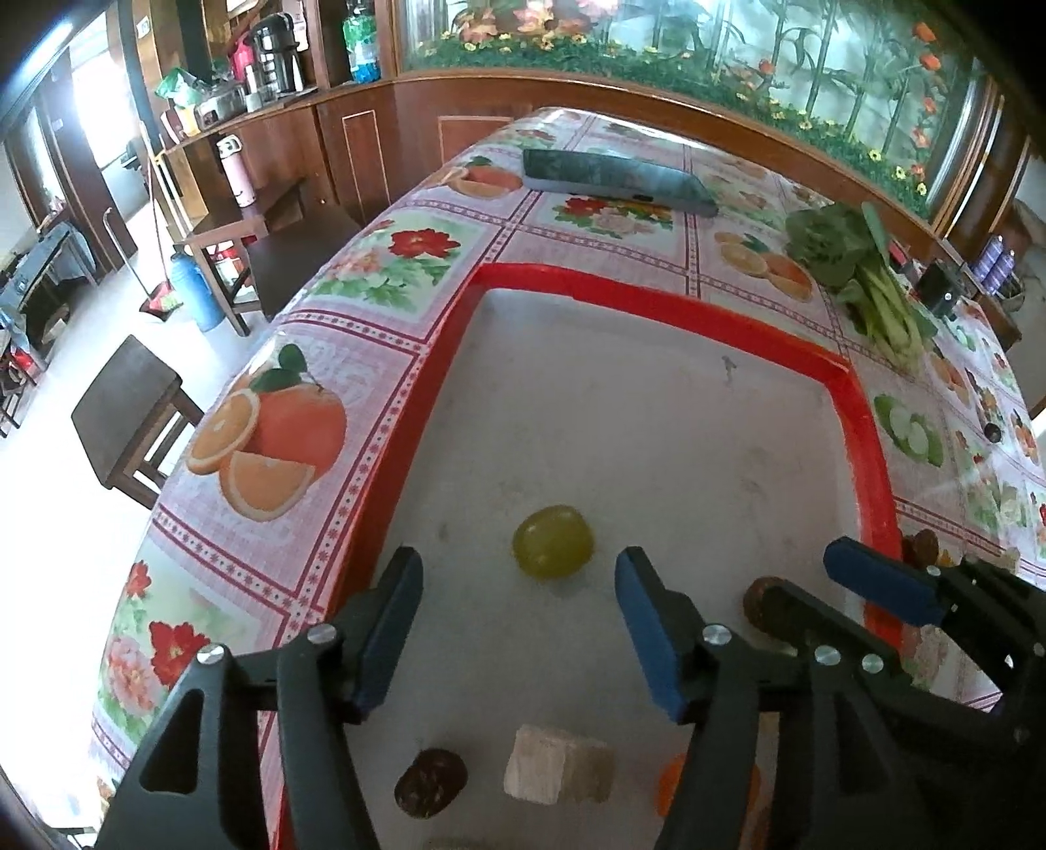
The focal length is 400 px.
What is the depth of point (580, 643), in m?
0.121
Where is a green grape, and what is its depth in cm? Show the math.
Location: (553, 541)
Endpoints: (516, 563), (588, 525)
Apparent span = √((588 − 516)² + (563 − 525)²) = 81 px
Real span ≈ 2.7 cm
Distance from the camera = focal length × real span ÷ apparent span = 400 × 2.7 ÷ 81 = 13.3 cm
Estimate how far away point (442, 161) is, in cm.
100.4
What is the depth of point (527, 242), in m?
0.225
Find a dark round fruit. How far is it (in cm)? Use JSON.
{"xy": [432, 782], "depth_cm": 8.5}
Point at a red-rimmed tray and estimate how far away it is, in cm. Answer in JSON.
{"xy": [644, 306], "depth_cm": 16.8}
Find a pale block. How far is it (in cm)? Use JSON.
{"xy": [559, 764], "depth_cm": 8.0}
